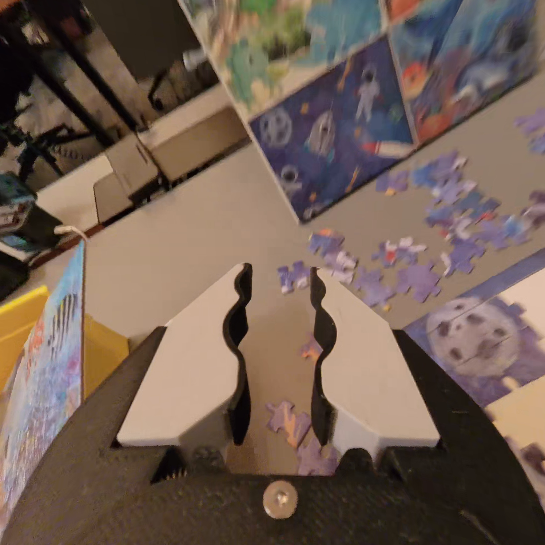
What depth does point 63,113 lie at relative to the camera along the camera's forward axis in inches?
97.54

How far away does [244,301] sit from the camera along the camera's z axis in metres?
0.117

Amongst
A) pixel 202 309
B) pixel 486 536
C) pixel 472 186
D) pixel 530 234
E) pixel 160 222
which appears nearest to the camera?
pixel 486 536

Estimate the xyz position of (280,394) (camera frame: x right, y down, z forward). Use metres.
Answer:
(0.008, 0.108, 0.246)

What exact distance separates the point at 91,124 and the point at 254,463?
6.644ft

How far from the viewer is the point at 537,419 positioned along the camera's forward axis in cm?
18.2

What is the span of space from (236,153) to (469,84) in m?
0.279

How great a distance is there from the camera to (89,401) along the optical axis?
0.231 ft

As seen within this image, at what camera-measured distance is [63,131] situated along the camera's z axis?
7.030 feet

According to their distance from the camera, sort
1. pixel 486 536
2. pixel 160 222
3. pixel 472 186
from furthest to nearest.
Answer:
pixel 160 222, pixel 472 186, pixel 486 536

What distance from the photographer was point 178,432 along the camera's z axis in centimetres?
6.2

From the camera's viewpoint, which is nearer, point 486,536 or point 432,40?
point 486,536

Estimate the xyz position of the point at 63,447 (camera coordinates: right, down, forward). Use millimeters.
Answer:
(-44, 37, 60)

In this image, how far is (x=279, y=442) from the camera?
0.744 feet

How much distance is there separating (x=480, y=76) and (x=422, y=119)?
71mm

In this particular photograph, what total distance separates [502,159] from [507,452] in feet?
1.075

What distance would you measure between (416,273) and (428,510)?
24.3 cm

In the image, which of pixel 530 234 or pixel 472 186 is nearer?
pixel 530 234

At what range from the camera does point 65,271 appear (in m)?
0.202

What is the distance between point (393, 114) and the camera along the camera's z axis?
305mm

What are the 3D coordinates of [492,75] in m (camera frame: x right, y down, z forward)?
(0.228, -0.200, 0.313)
